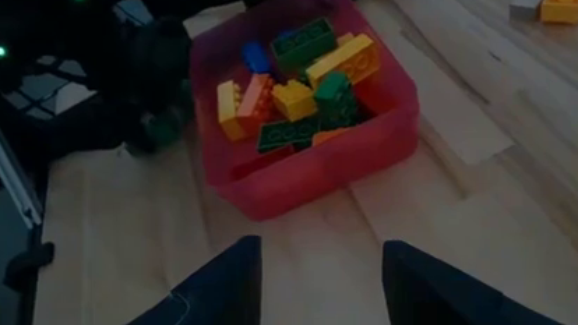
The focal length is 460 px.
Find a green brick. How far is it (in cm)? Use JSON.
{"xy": [306, 43], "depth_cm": 47.0}
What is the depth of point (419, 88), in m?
0.442
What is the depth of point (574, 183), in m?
0.328
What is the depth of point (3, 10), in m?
0.377
